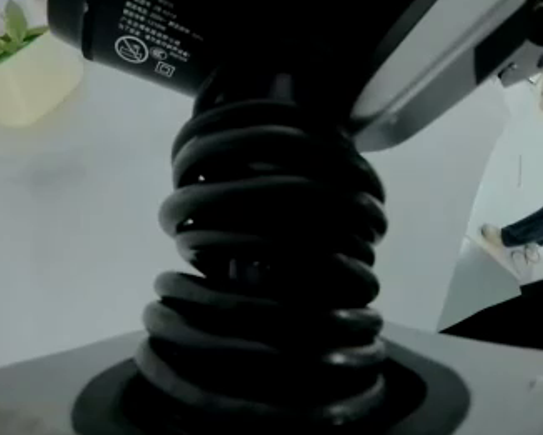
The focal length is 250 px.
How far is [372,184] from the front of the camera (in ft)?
0.24

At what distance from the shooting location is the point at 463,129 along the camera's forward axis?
0.858 ft

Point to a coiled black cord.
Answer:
(265, 254)

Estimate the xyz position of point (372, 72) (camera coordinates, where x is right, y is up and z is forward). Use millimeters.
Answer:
(29, 40, 61)

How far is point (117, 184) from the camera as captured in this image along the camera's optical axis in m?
0.19

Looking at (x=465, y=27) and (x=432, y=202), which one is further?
(x=432, y=202)

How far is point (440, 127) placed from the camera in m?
0.26

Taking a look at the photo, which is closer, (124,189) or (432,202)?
(124,189)

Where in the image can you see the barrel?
(172, 5)

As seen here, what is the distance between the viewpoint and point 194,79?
0.247 ft

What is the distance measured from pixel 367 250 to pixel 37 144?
30.8cm

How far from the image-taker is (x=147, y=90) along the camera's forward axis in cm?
24.3

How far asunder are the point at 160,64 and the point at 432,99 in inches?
3.33

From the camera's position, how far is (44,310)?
0.13 metres

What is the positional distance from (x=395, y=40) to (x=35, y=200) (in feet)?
0.88

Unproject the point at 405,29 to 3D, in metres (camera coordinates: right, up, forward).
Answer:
(0.038, 0.051, 0.054)

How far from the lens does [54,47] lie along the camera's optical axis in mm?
186

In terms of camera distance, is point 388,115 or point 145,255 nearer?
point 388,115

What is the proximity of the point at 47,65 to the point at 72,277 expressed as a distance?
0.776 ft
